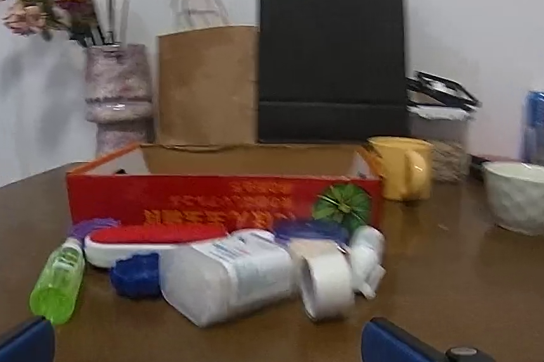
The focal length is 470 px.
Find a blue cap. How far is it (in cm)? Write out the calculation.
Pixel: (136, 273)
Endpoints: (108, 274), (160, 274)
Span in pixels = 160 - 108 = 52 px
True span ≈ 4.2 cm
Depth = focal length * true span / span in pixels = 470 * 4.2 / 52 = 38.0 cm
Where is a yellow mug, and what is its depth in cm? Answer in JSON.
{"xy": [399, 168], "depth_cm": 60.7}
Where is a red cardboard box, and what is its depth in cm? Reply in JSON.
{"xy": [222, 197], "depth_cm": 47.1}
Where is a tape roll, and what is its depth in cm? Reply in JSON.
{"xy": [326, 285], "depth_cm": 30.2}
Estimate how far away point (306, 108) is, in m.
0.76
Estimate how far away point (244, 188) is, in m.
0.46
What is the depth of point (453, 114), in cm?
68.2
